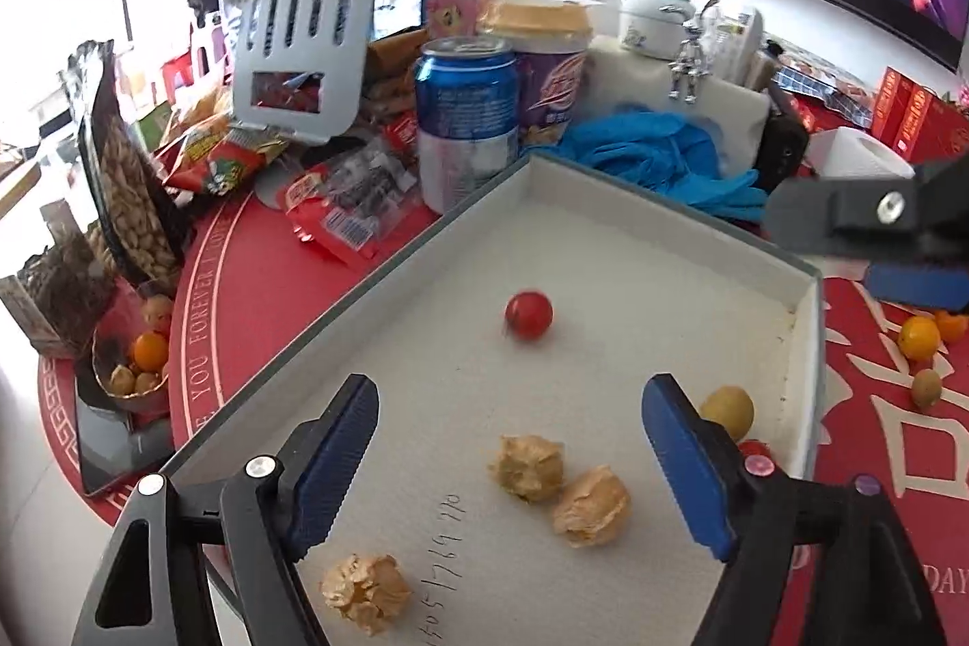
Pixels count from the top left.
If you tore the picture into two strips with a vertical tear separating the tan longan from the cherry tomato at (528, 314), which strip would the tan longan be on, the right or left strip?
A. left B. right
B
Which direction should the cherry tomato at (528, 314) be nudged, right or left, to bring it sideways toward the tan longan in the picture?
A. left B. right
B
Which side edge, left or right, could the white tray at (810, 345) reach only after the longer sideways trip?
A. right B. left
B
